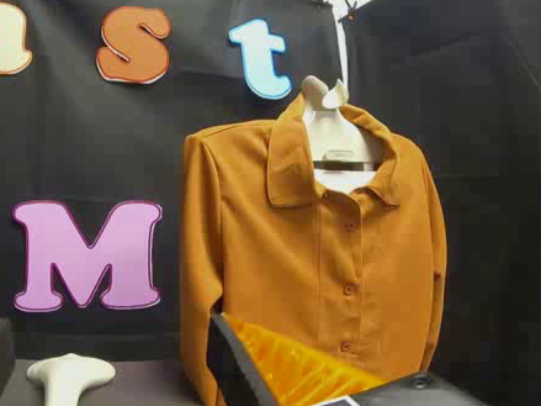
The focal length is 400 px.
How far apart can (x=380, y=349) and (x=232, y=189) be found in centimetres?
33.7

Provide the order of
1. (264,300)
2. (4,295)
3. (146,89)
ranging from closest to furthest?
(264,300) < (4,295) < (146,89)

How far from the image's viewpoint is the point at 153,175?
95.6cm

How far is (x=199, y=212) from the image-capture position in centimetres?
46.6

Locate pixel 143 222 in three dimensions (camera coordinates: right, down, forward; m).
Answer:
(-0.302, 0.057, 0.937)

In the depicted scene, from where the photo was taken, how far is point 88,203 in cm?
86.1

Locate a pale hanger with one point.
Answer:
[333,121]

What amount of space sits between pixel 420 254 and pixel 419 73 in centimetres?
83.9

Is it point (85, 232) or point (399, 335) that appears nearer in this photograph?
point (399, 335)

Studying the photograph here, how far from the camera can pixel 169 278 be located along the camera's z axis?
0.97m

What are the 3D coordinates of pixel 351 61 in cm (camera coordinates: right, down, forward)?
(34.2, -57.6, 142.5)

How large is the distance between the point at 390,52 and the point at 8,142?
1.22m

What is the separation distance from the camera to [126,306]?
2.985 ft

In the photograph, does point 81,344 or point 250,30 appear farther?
point 250,30

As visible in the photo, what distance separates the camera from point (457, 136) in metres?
1.07

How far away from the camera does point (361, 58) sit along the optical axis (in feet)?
4.55

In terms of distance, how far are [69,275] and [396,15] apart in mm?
1352

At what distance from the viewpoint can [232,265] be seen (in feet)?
1.51
